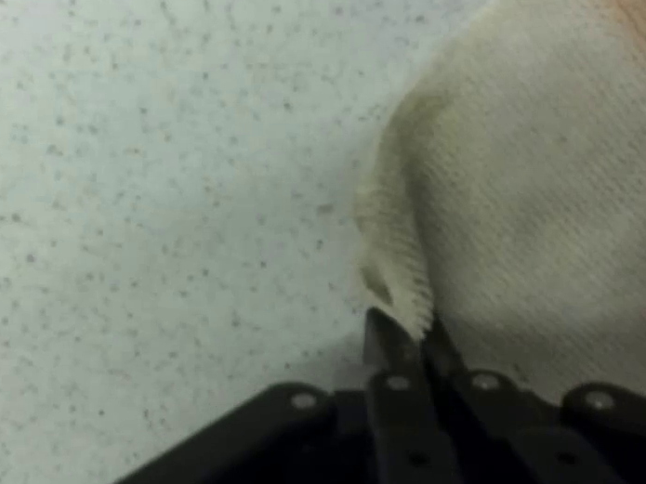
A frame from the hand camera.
Question: What's the 3D distance the table cloth at <613, 209> to the point at <72, 45>?
Answer: Approximately 132 millimetres.

Question: From where this photo was taken, how far away is the table cloth at <613, 209>?
Answer: Approximately 168 millimetres.

Question: How far away from the viewer does the point at <56, 54> sit?
Answer: Approximately 152 millimetres.

Question: What's the as-the-crow-flies distance from the point at <645, 106> to the point at <517, 135>?
Answer: Approximately 29 millimetres.

Question: What depth does the camera see the point at <645, 106> at?
Answer: Approximately 163 millimetres.

Question: Is the point at <433, 302> in excess of 80 millimetres from the lens? (yes/no)
Answer: Yes.

